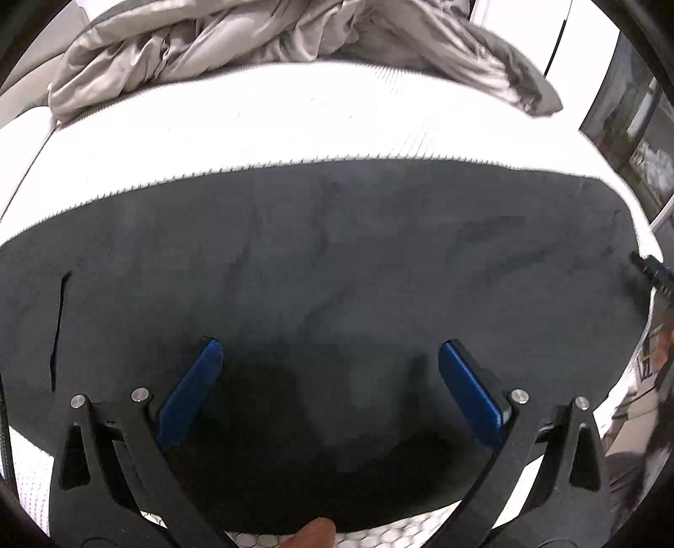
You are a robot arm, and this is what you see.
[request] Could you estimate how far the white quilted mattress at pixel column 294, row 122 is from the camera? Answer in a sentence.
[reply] The range from the camera to the white quilted mattress at pixel column 294, row 122 is 315 mm.
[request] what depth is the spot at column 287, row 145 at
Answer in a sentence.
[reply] In this image, the depth of the spot at column 287, row 145 is roughly 282 mm.
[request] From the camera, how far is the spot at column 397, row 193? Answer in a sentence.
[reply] The depth of the spot at column 397, row 193 is 215 mm.
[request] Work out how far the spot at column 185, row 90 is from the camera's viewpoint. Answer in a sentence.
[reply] Looking through the camera, the spot at column 185, row 90 is about 383 mm away.
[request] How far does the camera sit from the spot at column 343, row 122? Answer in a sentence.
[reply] The spot at column 343, row 122 appears at a camera distance of 328 mm.
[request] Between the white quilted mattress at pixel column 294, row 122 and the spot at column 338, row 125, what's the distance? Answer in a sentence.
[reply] In the real scene, the white quilted mattress at pixel column 294, row 122 and the spot at column 338, row 125 are separated by 60 mm, point to point.
